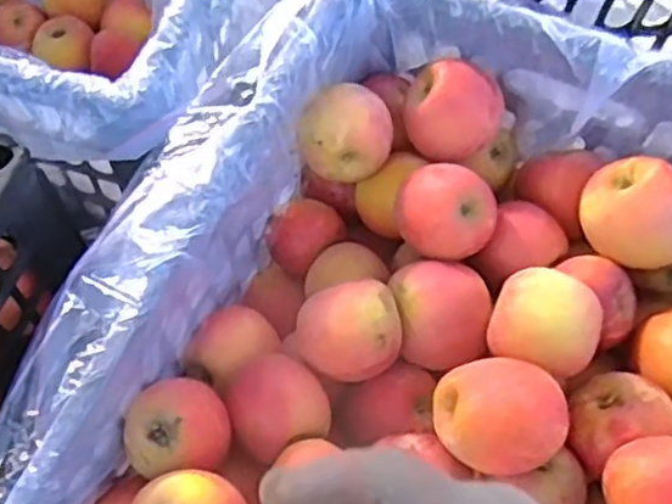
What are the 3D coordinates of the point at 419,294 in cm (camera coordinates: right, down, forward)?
(5.0, 2.6, 48.8)

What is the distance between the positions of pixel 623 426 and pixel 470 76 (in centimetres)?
23.1

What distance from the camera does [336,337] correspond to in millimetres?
463

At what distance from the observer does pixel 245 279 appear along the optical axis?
22.03 inches

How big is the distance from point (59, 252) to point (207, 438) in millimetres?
184

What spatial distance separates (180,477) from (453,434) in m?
0.14

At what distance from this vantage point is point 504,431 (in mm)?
412

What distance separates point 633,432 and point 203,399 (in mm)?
238

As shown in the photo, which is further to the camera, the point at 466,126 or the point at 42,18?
the point at 42,18

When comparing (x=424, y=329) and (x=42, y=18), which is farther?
(x=42, y=18)

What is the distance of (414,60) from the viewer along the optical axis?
22.37 inches

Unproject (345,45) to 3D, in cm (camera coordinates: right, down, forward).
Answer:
(0.6, -14.0, 53.4)

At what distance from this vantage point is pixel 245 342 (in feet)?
1.64

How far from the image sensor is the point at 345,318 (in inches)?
18.15

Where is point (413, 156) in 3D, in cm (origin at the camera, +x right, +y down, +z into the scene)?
(5.3, -6.6, 54.8)

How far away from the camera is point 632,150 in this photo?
1.803 feet

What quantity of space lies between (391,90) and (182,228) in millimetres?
214

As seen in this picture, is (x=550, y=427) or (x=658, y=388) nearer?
(x=550, y=427)

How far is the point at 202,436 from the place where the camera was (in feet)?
1.43

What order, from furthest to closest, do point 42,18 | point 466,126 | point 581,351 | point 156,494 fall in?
point 42,18
point 466,126
point 581,351
point 156,494

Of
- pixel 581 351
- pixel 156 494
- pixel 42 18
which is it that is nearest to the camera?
pixel 156 494

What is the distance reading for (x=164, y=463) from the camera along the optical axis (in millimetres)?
428

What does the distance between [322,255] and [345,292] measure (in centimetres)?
8.7
